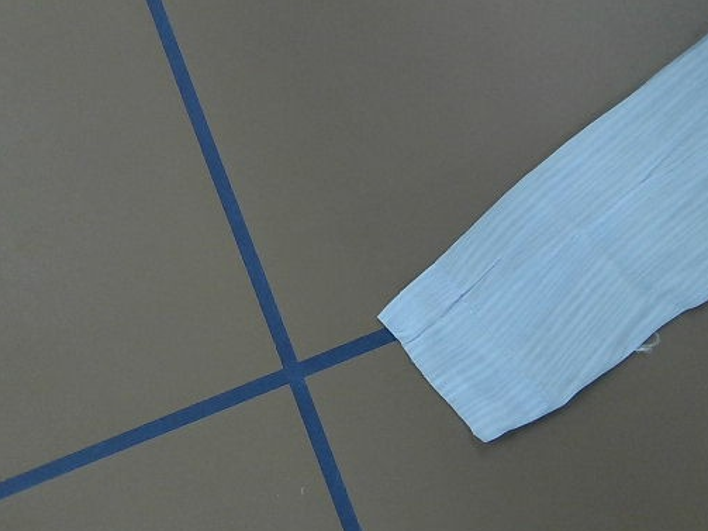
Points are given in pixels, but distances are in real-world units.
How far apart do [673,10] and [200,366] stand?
381 mm

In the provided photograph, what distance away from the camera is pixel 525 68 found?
16.84 inches

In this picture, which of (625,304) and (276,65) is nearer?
(625,304)

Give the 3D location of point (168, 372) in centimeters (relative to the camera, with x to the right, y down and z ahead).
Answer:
(-11.7, 6.8, 41.1)

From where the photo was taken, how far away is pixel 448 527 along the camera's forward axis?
389mm

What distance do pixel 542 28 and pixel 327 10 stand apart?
0.143m

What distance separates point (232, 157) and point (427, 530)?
26.2 centimetres

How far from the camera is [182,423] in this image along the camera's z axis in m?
0.406

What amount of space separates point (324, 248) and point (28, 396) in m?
0.212

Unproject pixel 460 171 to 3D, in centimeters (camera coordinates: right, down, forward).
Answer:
(6.8, -6.0, 42.0)

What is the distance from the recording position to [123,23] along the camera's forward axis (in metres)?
0.449

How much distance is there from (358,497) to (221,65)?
11.55 inches

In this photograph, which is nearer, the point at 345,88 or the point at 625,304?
the point at 625,304

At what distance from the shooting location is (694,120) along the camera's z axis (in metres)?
0.416

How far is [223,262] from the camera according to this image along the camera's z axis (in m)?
0.420

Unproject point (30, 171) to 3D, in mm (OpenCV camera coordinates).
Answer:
(-219, -64, 436)

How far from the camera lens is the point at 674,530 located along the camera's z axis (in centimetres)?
38.2

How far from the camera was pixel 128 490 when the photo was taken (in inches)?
15.82

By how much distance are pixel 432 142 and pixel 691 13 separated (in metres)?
0.187

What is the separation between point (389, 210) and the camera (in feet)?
1.375

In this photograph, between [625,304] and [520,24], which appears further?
[520,24]
